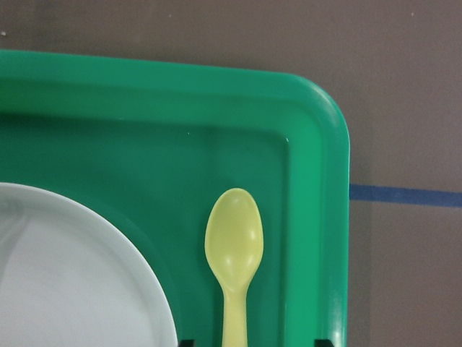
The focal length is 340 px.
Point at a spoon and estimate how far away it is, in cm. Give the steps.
Pixel: (234, 253)
Edges: (210, 267), (258, 267)
Apparent span = 258 - 210 = 48 px
True span ~ 2.6 cm
Depth = focal length * true span / apparent span = 340 * 2.6 / 48 = 18.4 cm
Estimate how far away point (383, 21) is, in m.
0.215
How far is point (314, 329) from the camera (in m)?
0.179
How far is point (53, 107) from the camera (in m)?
0.182
